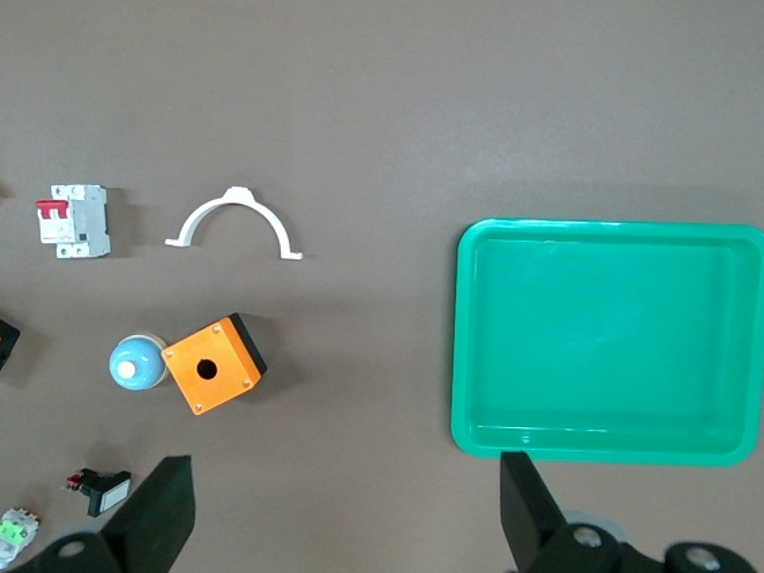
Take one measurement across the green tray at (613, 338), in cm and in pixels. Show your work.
Actual span ~ 25.8 cm
Opposite edges: (607, 460), (617, 224)
Apparent span = sqrt((617 - 607)**2 + (460 - 224)**2) = 236 px
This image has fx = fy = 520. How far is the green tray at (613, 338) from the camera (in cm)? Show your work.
Distance from the camera = focal length * actual span / apparent span = 520 * 25.8 / 236 = 56.8 cm
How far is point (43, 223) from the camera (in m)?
0.53
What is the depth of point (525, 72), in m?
0.56
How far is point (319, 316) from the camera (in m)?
0.59
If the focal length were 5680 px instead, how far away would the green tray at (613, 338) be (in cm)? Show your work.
Distance from the camera = focal length * actual span / apparent span = 5680 * 25.8 / 236 = 620.9 cm
